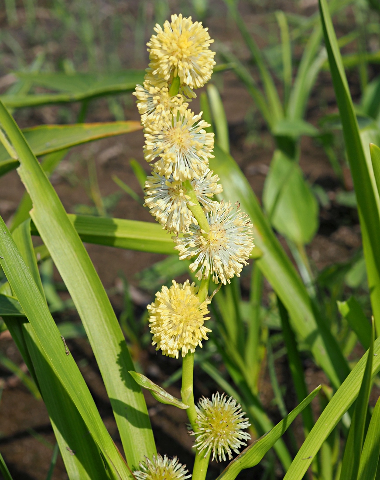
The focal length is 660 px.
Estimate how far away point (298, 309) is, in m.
0.195
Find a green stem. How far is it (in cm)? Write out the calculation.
Pixel: (188, 388)
Edge pixels: (186, 354), (194, 430)
Apparent size = sqrt((194 - 186)^2 + (430 - 354)^2) = 76 px
Real size: about 1.6 cm
Depth = focal length * real size / apparent size = 660 * 1.6 / 76 = 13.9 cm
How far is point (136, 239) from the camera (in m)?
0.179
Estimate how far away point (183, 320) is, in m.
0.127
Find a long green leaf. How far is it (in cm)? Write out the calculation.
Pixel: (282, 272)
Edge pixels: (215, 147), (340, 383)
Apparent size = sqrt((340 - 215)^2 + (383 - 147)^2) = 267 px
Real size: about 8.1 cm
Depth = focal length * real size / apparent size = 660 * 8.1 / 267 = 20.0 cm
